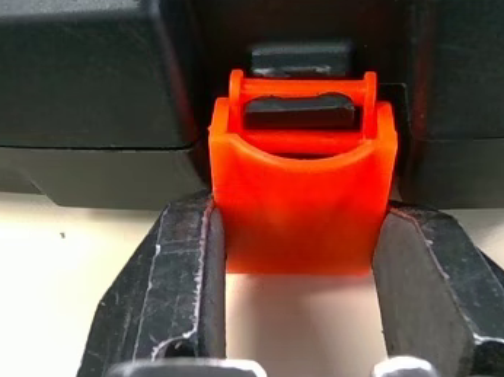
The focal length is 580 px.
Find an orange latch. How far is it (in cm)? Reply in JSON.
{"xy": [300, 192], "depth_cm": 9.3}
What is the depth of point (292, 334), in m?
0.11
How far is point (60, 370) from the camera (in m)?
0.11
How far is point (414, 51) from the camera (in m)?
0.08
